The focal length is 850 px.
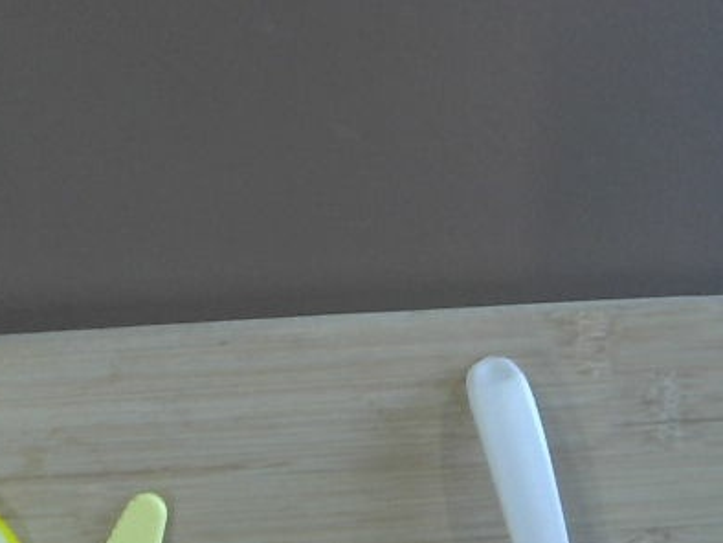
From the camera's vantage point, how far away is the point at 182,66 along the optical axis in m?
0.251

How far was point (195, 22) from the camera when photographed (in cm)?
25.0

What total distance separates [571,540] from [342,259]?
0.105 meters

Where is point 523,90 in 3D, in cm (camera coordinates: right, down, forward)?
(4.9, -5.4, 25.4)

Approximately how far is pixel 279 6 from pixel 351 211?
64mm

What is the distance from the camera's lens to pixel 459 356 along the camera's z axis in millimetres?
243

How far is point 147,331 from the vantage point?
24.2cm

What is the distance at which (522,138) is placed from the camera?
25.4cm

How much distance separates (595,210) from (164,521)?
15.4 centimetres

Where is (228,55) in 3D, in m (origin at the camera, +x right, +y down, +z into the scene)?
(-0.039, -0.064, 0.251)

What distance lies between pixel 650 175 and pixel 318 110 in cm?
10.2

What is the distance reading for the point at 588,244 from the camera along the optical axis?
0.257 metres

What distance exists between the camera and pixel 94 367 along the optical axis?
241 millimetres

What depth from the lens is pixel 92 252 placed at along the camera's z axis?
0.253 metres

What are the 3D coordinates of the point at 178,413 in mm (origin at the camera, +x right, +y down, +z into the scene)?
(-51, 40, 242)

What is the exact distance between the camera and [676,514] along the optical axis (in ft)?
0.811

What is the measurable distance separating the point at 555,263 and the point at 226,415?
0.106 m

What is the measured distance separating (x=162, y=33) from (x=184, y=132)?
3.0 centimetres
